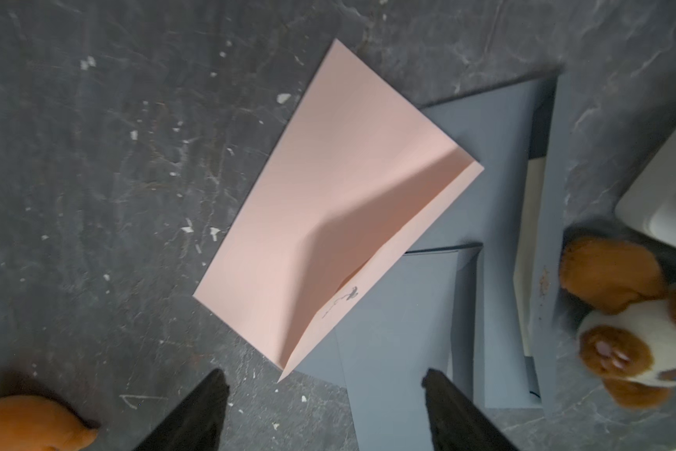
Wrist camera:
<question>Give me the fingertip distance to the toy at pixel 641,360. In centimeters, please.</question>
<answer>17.2 centimeters</answer>
<question>Give me the fingertip distance to the envelope at pixel 363,174. In centimeters, please.</question>
<answer>12.1 centimeters</answer>
